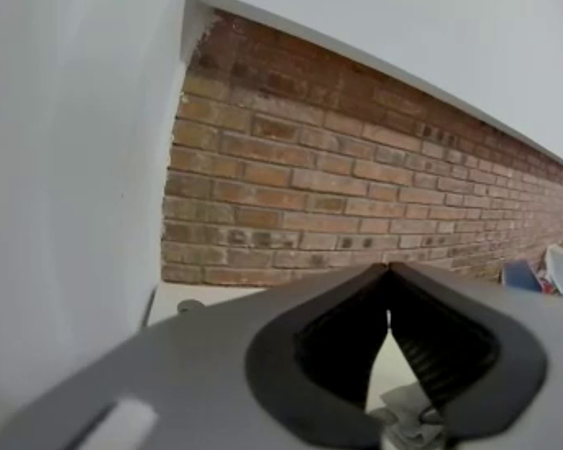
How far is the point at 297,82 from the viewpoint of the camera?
562 millimetres

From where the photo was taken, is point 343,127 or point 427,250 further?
point 427,250

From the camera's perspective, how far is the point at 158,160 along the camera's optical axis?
55.8cm

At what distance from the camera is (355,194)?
715mm

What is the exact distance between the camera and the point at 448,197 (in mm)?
806

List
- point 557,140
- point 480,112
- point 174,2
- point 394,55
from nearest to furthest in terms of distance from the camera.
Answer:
point 174,2, point 394,55, point 480,112, point 557,140

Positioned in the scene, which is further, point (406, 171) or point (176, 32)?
point (406, 171)

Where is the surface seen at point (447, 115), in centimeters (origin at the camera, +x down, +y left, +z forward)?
(-36.5, -56.4, 66.8)

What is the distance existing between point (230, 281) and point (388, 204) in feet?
1.710

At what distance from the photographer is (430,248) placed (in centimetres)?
87.4

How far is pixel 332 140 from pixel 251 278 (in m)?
0.445

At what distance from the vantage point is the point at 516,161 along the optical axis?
2.763 feet

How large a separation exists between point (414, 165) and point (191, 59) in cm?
71.5

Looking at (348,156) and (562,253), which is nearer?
(348,156)

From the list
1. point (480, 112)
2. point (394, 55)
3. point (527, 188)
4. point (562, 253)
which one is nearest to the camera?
point (394, 55)

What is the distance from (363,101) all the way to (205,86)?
0.415 m

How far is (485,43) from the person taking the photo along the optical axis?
43.5 centimetres

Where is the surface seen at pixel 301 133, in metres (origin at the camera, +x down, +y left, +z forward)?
(-0.231, -0.042, 0.617)

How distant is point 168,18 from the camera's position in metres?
0.341

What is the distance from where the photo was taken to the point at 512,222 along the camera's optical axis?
3.273 feet

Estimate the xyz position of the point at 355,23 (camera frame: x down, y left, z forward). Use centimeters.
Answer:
(-41.3, -12.5, 38.9)

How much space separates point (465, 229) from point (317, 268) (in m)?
0.678

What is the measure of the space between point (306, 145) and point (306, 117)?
74 millimetres
